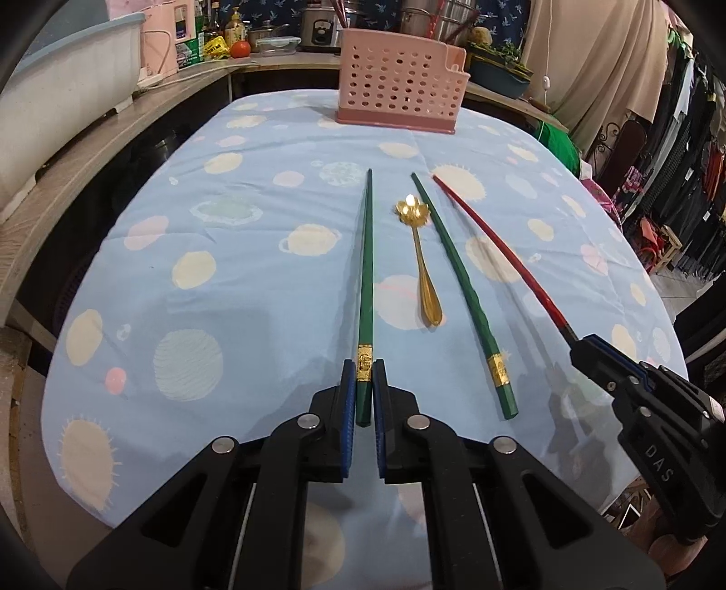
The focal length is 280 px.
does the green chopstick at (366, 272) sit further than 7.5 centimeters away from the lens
Yes
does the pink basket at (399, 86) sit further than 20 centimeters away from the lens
Yes
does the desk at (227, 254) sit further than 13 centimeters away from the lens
Yes
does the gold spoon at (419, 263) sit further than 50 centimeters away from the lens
No
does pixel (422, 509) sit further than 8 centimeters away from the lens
Yes
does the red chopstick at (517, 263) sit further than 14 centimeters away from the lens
Yes
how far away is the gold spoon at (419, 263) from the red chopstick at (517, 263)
Roughly 7.5 centimeters
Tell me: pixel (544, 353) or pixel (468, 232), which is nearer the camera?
Pixel (544, 353)
